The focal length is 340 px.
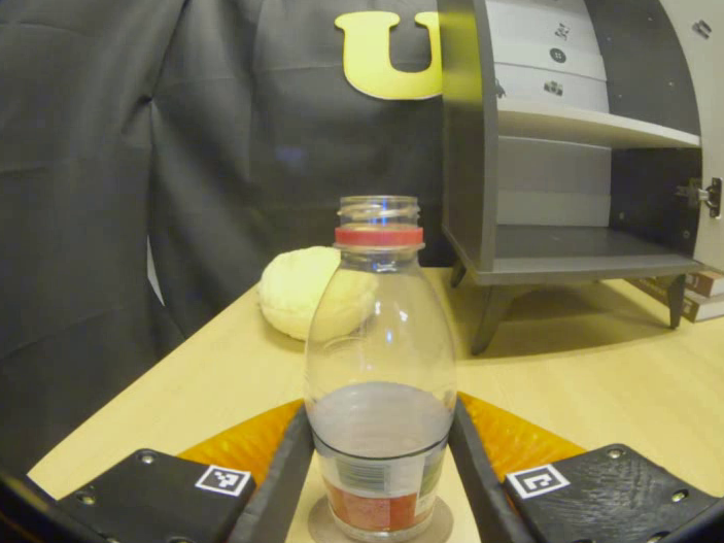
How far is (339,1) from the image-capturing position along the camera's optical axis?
59.5 centimetres

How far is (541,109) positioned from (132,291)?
2.998 feet

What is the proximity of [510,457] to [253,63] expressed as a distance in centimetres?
93.4

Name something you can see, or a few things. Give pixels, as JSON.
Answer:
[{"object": "clear bottle", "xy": [380, 359]}, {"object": "dark grey cabinet", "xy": [466, 122]}, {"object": "table", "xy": [651, 389]}, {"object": "round brown coaster", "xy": [435, 534]}]

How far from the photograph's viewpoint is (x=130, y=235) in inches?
25.93

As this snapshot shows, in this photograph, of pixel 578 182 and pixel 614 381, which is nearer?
pixel 614 381

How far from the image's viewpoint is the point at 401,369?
0.104 metres

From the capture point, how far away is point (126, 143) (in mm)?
589

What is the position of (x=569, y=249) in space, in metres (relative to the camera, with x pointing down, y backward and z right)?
(-0.029, -0.407, 0.298)

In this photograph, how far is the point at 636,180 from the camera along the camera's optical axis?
44.1 centimetres

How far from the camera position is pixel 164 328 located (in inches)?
32.03

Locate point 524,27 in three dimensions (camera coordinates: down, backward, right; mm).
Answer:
(-589, -452, 346)

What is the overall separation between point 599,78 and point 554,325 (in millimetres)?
616

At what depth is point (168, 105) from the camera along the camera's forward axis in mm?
646

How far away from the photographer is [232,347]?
0.436 meters

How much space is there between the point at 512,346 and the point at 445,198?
13.28 inches

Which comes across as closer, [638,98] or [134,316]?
[638,98]

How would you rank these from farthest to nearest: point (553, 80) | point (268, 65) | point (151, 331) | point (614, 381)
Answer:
1. point (151, 331)
2. point (268, 65)
3. point (553, 80)
4. point (614, 381)
